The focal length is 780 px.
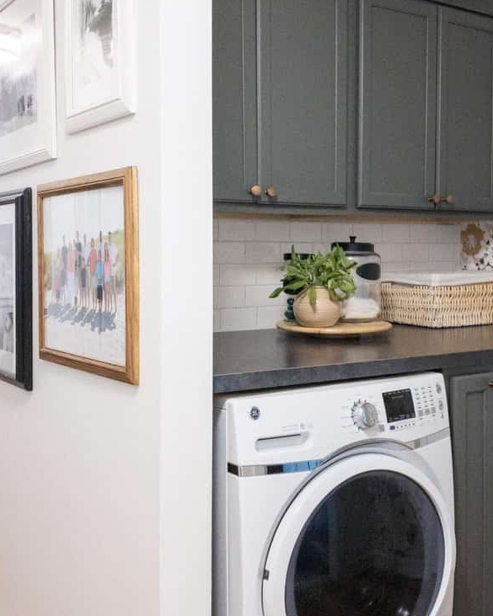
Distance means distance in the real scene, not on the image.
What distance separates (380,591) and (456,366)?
2.01 ft

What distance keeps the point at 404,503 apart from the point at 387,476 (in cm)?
10

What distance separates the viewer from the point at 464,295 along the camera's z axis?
2662 mm

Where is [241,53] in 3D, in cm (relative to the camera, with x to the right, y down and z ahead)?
(-1, -73, 222)

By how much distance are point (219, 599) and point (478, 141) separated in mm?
1832

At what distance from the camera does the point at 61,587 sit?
2.00 metres

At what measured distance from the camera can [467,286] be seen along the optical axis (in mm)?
2674

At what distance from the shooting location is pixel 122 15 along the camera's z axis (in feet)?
5.27

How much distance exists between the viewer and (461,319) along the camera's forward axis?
8.70 ft

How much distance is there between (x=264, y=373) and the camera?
5.65 ft

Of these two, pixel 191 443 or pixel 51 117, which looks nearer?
pixel 191 443

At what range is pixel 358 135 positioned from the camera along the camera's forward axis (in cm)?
246

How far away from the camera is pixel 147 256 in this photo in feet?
5.18

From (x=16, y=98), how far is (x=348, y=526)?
144cm

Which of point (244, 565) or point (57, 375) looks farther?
point (57, 375)

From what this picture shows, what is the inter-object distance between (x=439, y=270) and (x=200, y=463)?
5.93 feet

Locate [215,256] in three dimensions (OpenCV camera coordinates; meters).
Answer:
(-0.10, -0.17, 2.60)

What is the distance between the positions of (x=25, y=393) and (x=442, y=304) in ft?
4.47

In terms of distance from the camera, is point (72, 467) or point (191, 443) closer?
point (191, 443)

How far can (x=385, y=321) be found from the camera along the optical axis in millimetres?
2771

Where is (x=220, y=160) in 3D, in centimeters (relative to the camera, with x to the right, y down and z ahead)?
(-7, -42, 220)
